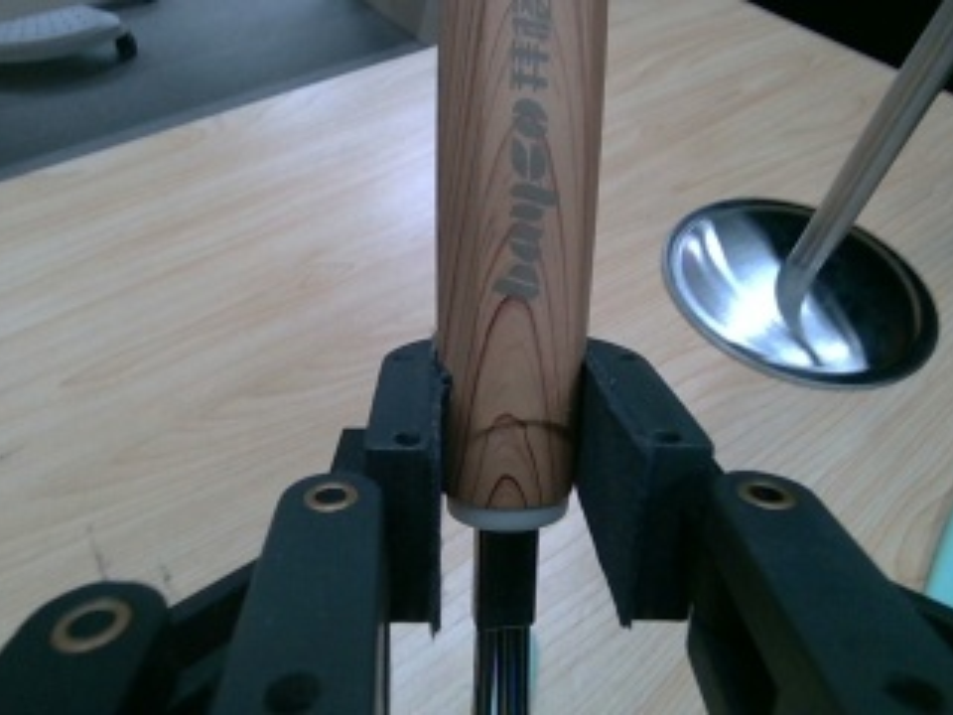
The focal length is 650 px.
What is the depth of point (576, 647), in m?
0.24
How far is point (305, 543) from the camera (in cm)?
6.3
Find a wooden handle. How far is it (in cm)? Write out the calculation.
Pixel: (522, 46)
Endpoints: (440, 264), (591, 265)
Size in pixels = sqrt((591 - 440)^2 + (265 - 264)^2) = 151 px
Actual size ≈ 2.2 cm
Depth = focal length * actual size / size in pixels = 650 * 2.2 / 151 = 9.5 cm
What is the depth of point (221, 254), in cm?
36.7
